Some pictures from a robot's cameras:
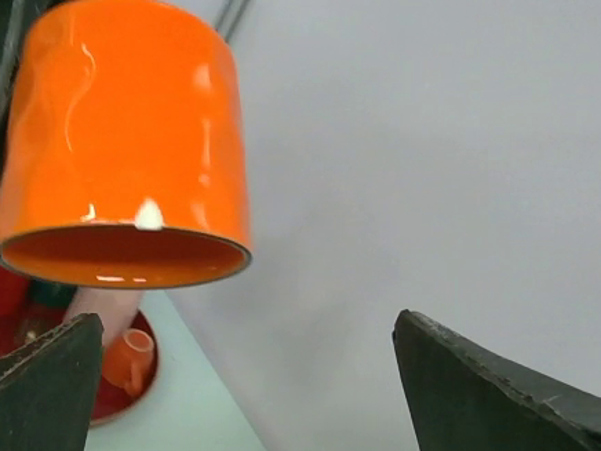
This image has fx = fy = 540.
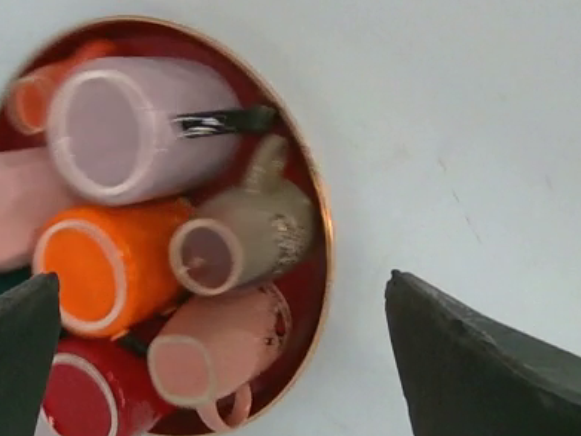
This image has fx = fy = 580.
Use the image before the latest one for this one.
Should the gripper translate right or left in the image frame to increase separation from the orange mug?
right

